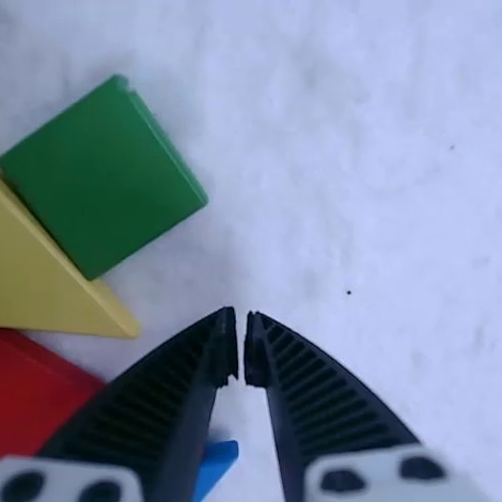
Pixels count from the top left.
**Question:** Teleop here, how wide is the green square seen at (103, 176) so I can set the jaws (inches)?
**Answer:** I'd estimate 1.4in.

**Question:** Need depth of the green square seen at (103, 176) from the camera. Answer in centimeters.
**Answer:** 11.3cm from the camera.

